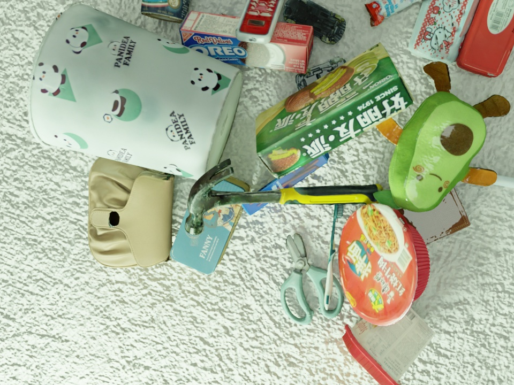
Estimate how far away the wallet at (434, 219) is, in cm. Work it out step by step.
Opposite edges: (412, 224), (462, 204)
Physical size ≈ 9.0 cm
Size in the image = sqrt((462 - 412)^2 + (224 - 204)^2) = 54 px
Focal length ≈ 490 px
Distance = focal length * physical size / size in the image = 490 * 9.0 / 54 = 81.7 cm
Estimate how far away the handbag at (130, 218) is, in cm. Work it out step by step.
Opposite edges: (130, 164), (130, 267)
Physical size ≈ 17.7 cm
Size in the image = 267 - 164 = 103 px
Distance = focal length * physical size / size in the image = 490 * 17.7 / 103 = 84.2 cm
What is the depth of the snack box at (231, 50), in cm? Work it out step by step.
Opposite edges: (179, 31), (312, 48)
Physical size ≈ 21.4 cm
Size in the image = sqrt((312 - 179)^2 + (48 - 31)^2) = 134 px
Distance = focal length * physical size / size in the image = 490 * 21.4 / 134 = 78.3 cm
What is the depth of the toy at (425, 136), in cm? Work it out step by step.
Opposite edges: (430, 62), (430, 210)
Physical size ≈ 23.1 cm
Size in the image = 210 - 62 = 148 px
Distance = focal length * physical size / size in the image = 490 * 23.1 / 148 = 76.5 cm
